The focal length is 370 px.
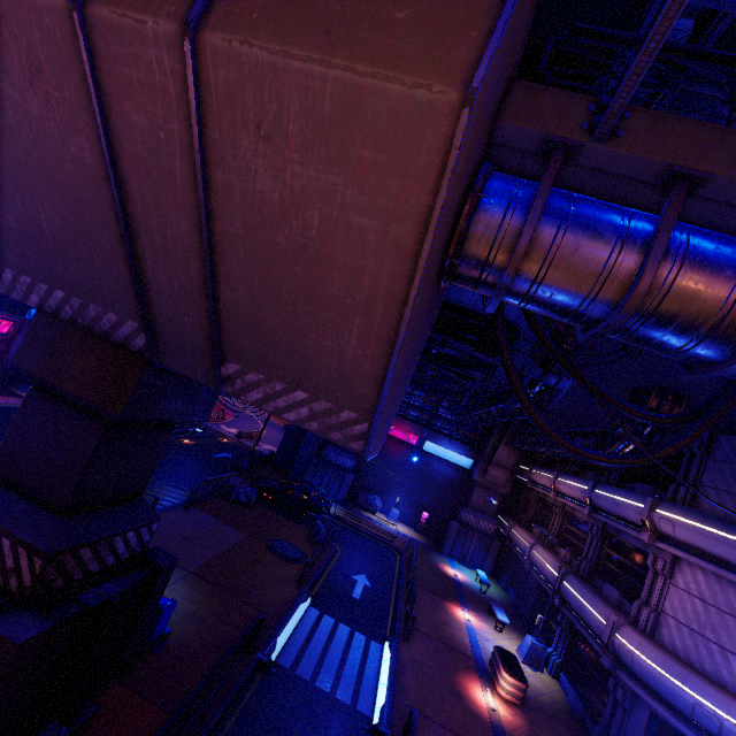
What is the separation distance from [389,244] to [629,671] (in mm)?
17177

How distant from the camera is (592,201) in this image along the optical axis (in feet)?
16.5

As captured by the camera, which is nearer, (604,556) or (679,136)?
(679,136)

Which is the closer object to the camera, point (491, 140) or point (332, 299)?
point (332, 299)

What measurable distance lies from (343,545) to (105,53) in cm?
2414

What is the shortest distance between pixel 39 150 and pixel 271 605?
49.0ft

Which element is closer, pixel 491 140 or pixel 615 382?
pixel 491 140

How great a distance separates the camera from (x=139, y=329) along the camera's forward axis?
6.49 meters

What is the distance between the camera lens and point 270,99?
12.1ft

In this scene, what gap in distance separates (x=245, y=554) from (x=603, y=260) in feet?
58.3

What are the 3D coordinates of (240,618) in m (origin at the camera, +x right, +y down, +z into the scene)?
(-4.33, 8.52, 12.54)

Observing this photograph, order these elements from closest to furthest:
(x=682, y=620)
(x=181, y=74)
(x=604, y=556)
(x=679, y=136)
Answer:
(x=181, y=74)
(x=679, y=136)
(x=682, y=620)
(x=604, y=556)

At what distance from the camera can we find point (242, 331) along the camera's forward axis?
5574 mm

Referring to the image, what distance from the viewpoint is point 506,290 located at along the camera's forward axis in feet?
17.0

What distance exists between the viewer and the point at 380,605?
17.7 m

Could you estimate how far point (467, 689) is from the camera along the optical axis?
45.5 feet

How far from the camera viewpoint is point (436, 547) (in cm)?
3053

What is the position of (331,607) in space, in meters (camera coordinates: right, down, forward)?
(-1.56, 10.31, 15.82)

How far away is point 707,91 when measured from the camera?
32.5 metres

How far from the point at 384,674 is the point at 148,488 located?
14.8 meters

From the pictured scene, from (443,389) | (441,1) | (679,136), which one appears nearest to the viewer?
(441,1)

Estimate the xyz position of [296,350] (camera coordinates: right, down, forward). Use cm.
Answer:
(-105, -26, 537)

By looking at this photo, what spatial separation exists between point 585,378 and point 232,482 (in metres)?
25.4
